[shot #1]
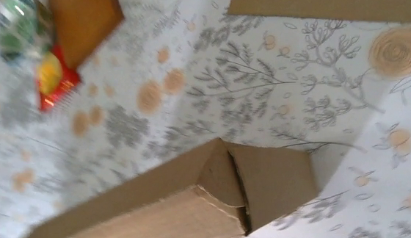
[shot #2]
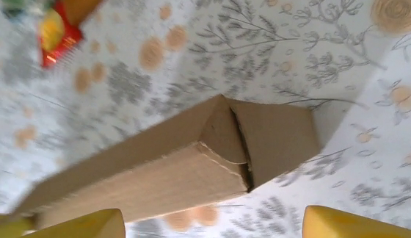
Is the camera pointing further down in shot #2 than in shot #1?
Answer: yes
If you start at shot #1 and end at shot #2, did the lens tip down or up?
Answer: down
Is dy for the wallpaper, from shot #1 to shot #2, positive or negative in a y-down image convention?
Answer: negative
